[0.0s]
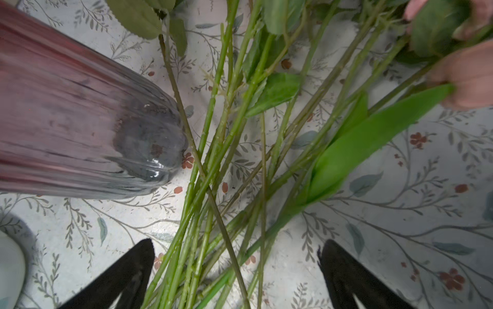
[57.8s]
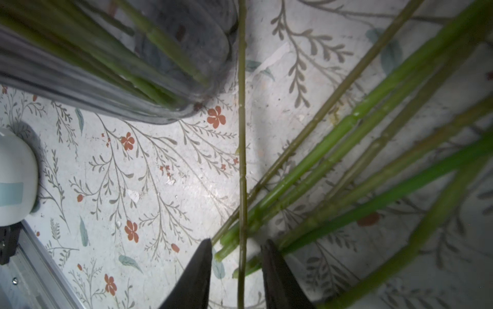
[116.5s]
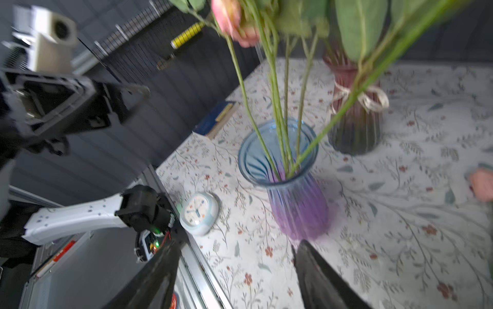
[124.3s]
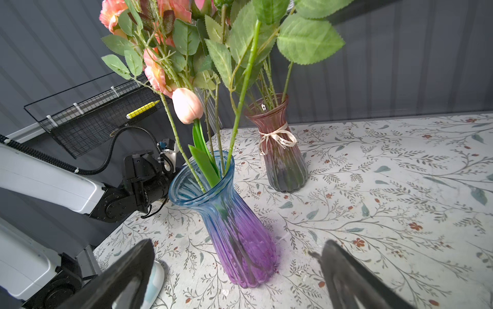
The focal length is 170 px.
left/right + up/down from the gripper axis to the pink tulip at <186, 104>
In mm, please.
Left by 60 millimeters, up by 39 millimeters
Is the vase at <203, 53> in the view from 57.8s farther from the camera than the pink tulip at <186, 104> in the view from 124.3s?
No
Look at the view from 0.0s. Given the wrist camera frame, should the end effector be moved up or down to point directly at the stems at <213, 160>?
Up
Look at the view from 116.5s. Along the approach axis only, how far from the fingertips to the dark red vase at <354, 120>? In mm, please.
247 millimeters
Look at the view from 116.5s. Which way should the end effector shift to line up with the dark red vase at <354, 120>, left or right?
Right
